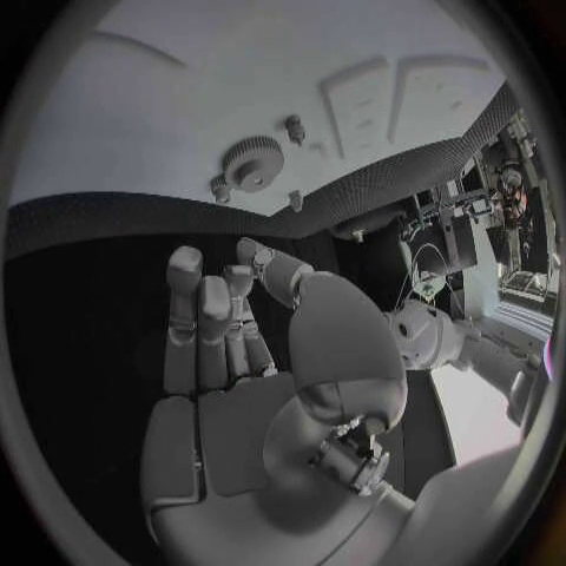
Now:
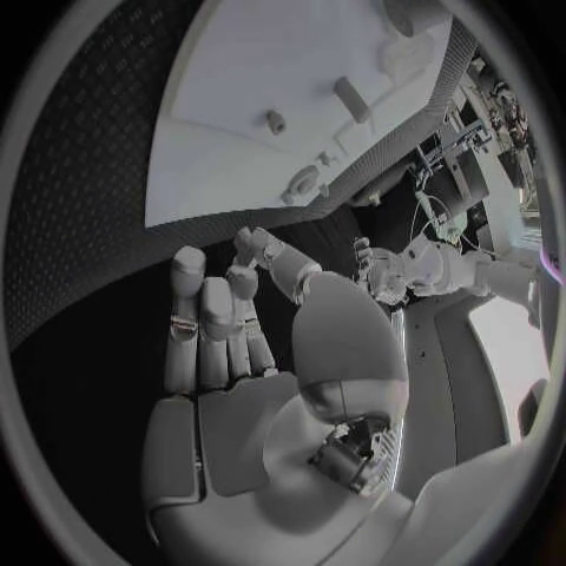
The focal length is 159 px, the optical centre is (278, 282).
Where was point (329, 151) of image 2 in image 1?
[309, 126]
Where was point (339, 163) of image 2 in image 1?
[327, 163]
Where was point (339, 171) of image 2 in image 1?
[323, 180]
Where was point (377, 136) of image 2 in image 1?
[392, 145]
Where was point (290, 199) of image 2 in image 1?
[227, 197]
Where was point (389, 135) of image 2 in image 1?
[404, 155]
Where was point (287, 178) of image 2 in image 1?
[218, 154]
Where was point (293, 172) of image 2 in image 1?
[229, 144]
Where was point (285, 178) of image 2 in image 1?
[215, 153]
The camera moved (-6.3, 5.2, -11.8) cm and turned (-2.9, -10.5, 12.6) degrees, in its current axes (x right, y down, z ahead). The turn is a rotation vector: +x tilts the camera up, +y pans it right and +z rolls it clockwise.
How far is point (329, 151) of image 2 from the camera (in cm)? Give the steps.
Match in image 1: (309, 126)
Lens distortion: too large to triangulate
Estimated depth: about 21.9 cm
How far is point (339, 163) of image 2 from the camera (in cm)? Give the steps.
Match in image 1: (327, 163)
Lens distortion: too large to triangulate
Estimated depth: about 27.7 cm
